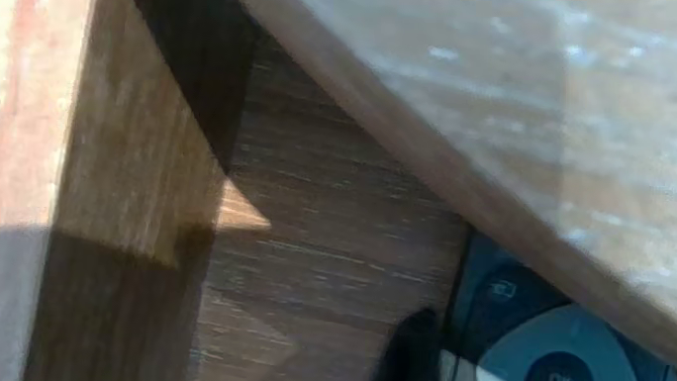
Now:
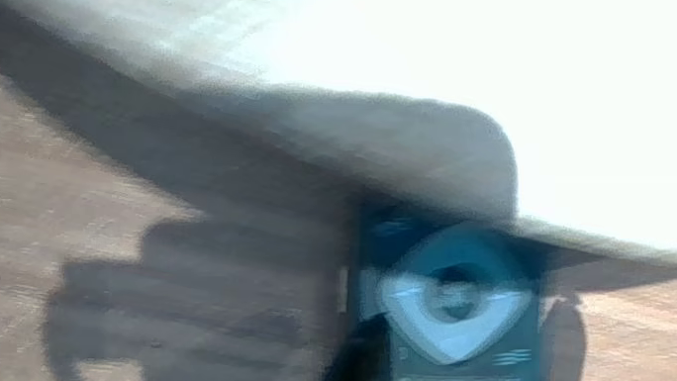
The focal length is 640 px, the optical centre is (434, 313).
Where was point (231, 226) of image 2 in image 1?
out of view
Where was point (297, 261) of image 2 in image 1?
out of view
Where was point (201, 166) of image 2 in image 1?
hidden
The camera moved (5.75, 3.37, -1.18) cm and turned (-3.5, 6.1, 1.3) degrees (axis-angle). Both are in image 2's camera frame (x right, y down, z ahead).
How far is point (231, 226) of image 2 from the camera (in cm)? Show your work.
Match in image 1: out of view, so can't triangulate
Depth by eye ≈ 16.3 cm
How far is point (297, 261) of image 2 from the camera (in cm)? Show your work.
Match in image 1: out of view, so can't triangulate
Depth by eye ≈ 16.6 cm
